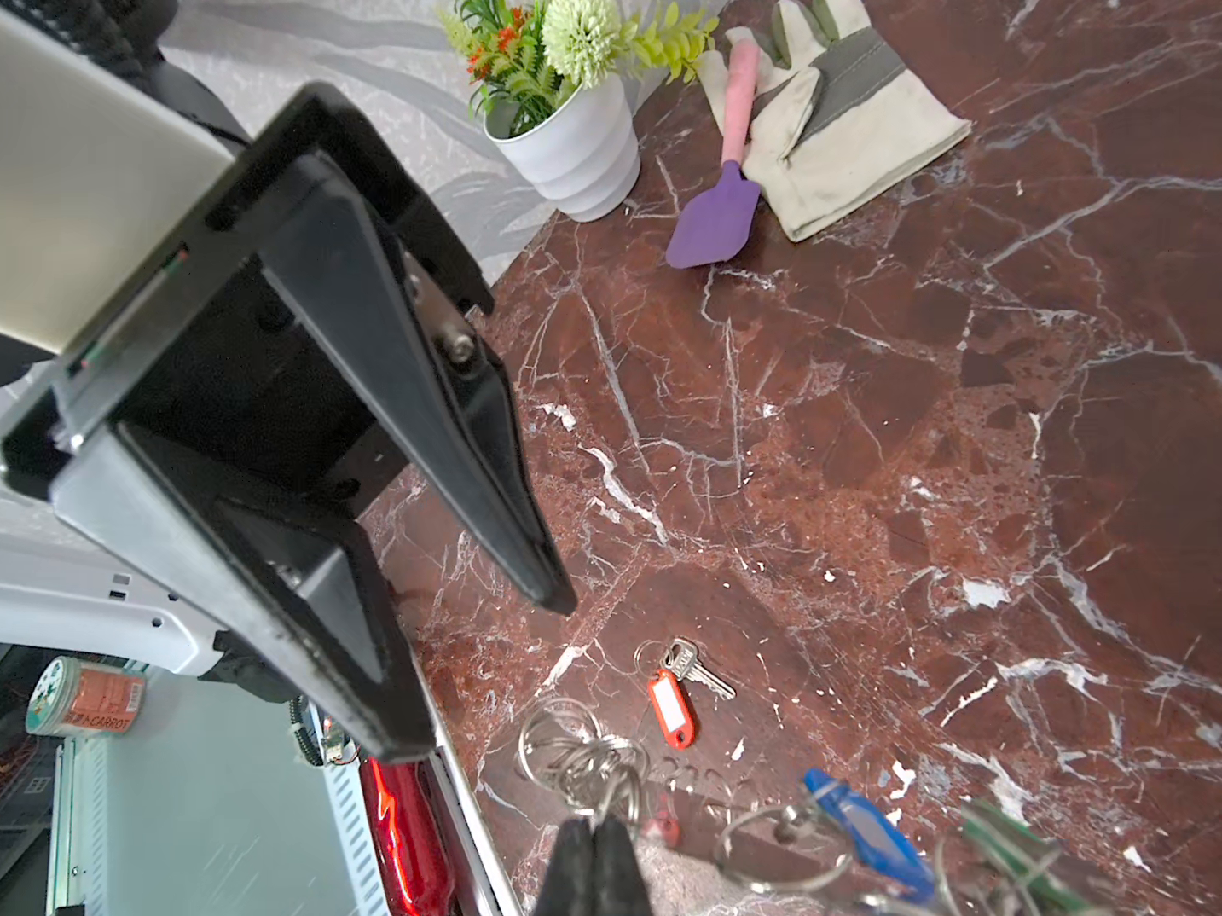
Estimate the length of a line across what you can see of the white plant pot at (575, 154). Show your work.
True size ≈ 11.9 cm
Opposite edges: (518, 169), (637, 139)
Apparent size = √((637 - 518)² + (169 - 139)²) = 123 px
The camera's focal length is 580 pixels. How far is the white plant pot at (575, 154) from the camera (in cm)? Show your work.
Depth = focal length · true size / apparent size = 580 · 11.9 / 123 = 56.1 cm
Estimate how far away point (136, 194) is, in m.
0.109
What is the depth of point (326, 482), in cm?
15.1
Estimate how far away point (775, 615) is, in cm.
36.5
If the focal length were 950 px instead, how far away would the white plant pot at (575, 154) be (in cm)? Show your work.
Depth = focal length · true size / apparent size = 950 · 11.9 / 123 = 91.9 cm
